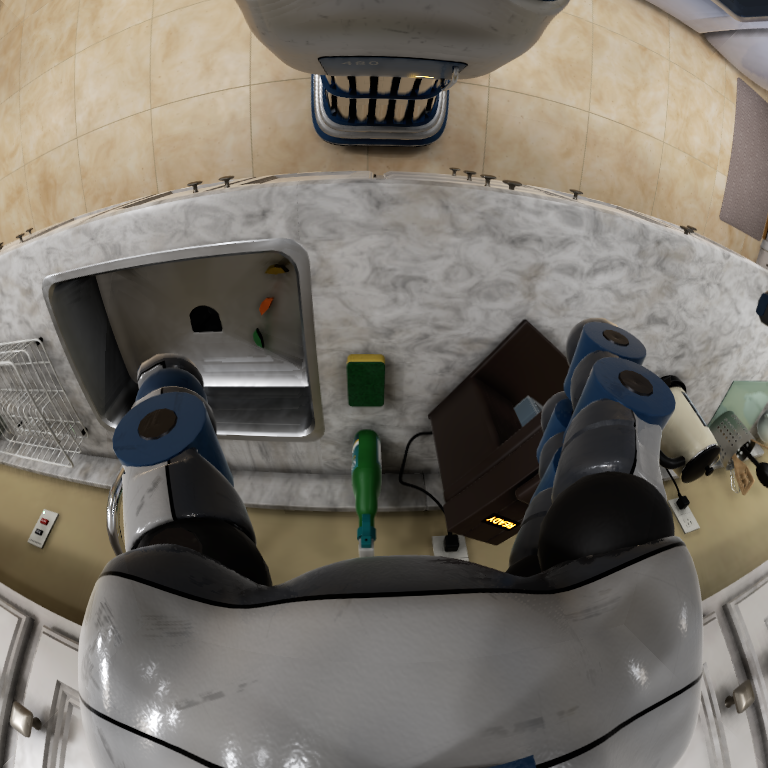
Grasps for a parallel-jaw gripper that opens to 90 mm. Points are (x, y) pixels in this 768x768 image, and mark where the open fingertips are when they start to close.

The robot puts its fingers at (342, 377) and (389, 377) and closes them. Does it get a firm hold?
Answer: Yes

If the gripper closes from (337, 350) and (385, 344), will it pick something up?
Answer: No

